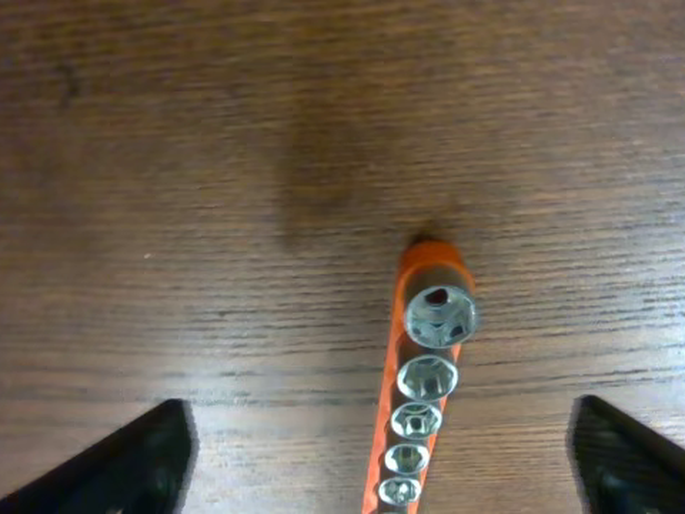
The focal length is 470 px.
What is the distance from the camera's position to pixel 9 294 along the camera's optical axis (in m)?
0.132

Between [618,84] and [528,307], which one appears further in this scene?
[528,307]

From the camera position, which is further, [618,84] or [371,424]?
[371,424]

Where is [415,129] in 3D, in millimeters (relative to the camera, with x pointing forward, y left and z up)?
(101, -16, 28)

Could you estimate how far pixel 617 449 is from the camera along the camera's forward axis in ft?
0.242

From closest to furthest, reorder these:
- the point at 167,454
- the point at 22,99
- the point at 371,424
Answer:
the point at 167,454 < the point at 22,99 < the point at 371,424

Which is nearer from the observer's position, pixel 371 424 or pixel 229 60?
pixel 229 60

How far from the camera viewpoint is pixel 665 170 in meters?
0.098

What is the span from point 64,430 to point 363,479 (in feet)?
0.311

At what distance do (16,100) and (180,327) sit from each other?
0.065m

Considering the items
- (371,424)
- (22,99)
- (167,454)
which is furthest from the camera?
(371,424)

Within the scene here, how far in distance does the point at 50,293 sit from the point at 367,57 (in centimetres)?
10.3

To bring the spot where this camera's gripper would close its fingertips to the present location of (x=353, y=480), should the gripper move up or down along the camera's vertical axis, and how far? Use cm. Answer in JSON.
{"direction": "down", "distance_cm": 3.8}

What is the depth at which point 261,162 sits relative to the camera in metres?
0.109

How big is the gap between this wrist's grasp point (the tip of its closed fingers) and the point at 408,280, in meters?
0.030

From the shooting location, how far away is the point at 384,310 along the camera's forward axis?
121 mm

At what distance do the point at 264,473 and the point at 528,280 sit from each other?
103mm

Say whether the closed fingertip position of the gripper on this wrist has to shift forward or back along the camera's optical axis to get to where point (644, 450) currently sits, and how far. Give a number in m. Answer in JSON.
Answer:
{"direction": "back", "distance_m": 0.029}

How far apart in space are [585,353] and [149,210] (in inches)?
4.68

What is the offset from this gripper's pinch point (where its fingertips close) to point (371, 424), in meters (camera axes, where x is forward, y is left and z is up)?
(0.043, -0.001, -0.016)

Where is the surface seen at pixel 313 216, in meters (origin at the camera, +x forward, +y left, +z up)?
(0.113, 0.007, 0.010)

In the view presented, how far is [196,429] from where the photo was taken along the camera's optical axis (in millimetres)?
146

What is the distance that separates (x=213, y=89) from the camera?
103 mm

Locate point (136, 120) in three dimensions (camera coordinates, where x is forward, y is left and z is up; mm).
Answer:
(108, 46, 31)

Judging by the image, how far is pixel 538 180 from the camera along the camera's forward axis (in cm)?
10.3

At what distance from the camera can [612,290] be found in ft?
0.366
